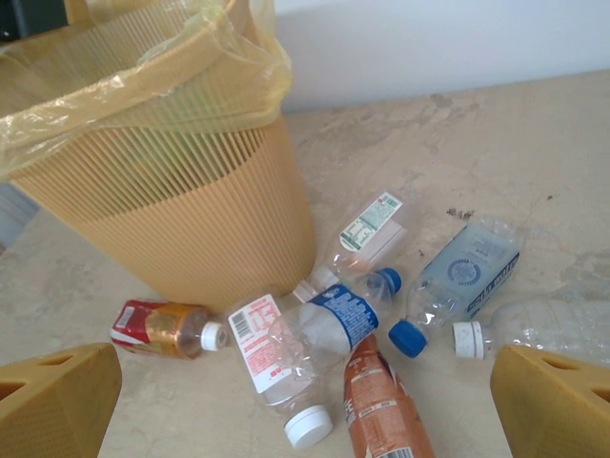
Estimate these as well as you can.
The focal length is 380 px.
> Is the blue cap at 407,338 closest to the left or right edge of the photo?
right
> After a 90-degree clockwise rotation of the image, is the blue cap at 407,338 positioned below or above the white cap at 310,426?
below
